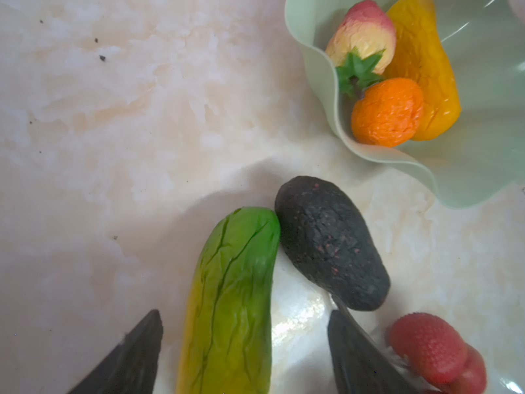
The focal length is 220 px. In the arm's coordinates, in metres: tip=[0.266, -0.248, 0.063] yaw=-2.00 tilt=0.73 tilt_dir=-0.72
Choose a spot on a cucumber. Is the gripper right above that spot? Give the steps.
Cucumber: pixel (233, 307)
Where the gripper would land: (234, 315)
Gap right in the picture ≈ -0.001 m
Gap up in the picture ≈ 0.004 m
Picture right, in the arm's axes = (cos(yaw), sin(yaw)) = (cos(-2.00), sin(-2.00)) = (-0.416, -0.909)
Picture up, in the arm's axes = (-sin(yaw), cos(yaw)) = (0.909, -0.416)
Move = gap right * picture right + gap up * picture up = -0.001 * (-0.416, -0.909) + 0.004 * (0.909, -0.416) = (0.004, -0.001) m
New position = tip + move = (0.266, -0.248) + (0.004, -0.001) = (0.270, -0.249) m
Distance to move = sqrt(0.004^2 + (-0.001)^2) = 0.004 m
Lined up (within 0.02 m)? 0.004 < 0.02, so yes
